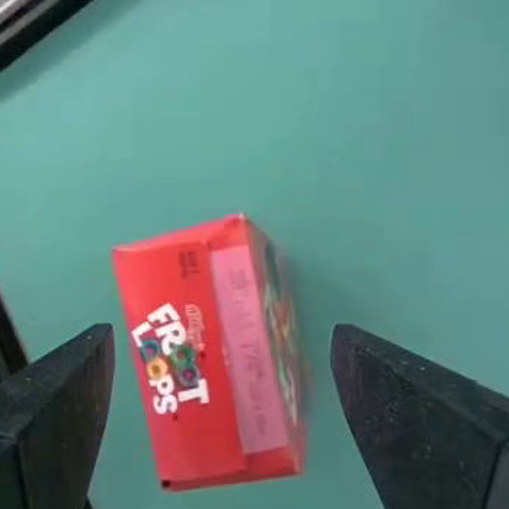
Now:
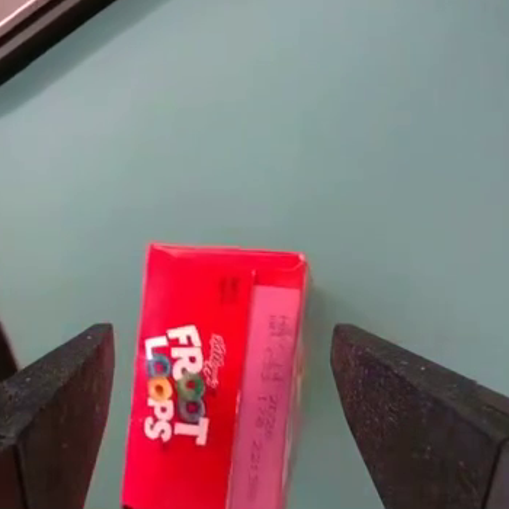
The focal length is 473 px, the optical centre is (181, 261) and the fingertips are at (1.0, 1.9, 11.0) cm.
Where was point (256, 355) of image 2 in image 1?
[228, 309]
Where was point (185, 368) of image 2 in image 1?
[172, 342]
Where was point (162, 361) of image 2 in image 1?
[151, 344]
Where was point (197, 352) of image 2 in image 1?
[177, 325]
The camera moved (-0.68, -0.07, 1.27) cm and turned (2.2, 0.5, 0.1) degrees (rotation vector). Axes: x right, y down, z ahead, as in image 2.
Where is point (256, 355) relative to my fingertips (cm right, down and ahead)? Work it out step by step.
In image 1: (228, 309)
Lens distortion: small
Corrected for the turn = (228, 309) rotated by (-2.2, -0.5, -0.1) degrees = (224, 327)
Parallax in x = 224 - 256 = -32 px
Pixels from centre = 224 - 181 = 43 px
Depth = (focal length * move right - pixels from centre * move ahead) / parallax = (473 * (-0.68) - 43 * 1.27) / (-32) = (-321.64 - 54.61) / (-32) = -376.25 / (-32) = 11.8 cm
Right of the camera = (x - centre x) * depth / focal length = (256 - 181) * 11.8 / 473 = 1.9 cm
Down from the camera = (y - centre y) * depth / focal length = (355 - 261) * 11.8 / 473 = 2.3 cm
From the fingertips = (right, down, depth) - fingertips = (1.9, 2.3, 11.8) - (1.0, 1.9, 11.0) = (0.9, 0.4, 0.8) cm
Between the fingers? maybe
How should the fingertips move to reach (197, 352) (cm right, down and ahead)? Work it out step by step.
In image 1: (177, 325)
Lens distortion: small
Corrected for the turn = (177, 325) rotated by (-2.2, -0.5, -0.1) degrees = (173, 344)
Parallax in x = 173 - 197 = -24 px
Pixels from centre = 173 - 181 = -8 px
Depth = (focal length * move right - pixels from centre * move ahead) / parallax = (473 * (-0.68) - (-8) * 1.27) / (-24) = (-321.64 - (-10.16)) / (-24) = -311.48 / (-24) = 13.0 cm
Right of the camera = (x - centre x) * depth / focal length = (197 - 181) * 13.0 / 473 = 0.4 cm
Down from the camera = (y - centre y) * depth / focal length = (352 - 261) * 13.0 / 473 = 2.5 cm
From the fingertips = (right, down, depth) - fingertips = (0.4, 2.5, 13.0) - (1.0, 1.9, 11.0) = (-0.6, 0.6, 2.0) cm
Between the fingers? no
